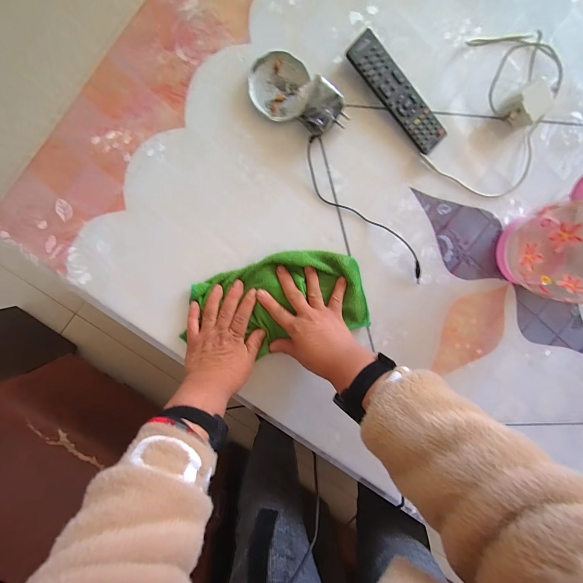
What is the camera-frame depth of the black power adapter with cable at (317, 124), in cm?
39.9
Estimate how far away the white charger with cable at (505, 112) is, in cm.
39.6
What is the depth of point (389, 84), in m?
0.378
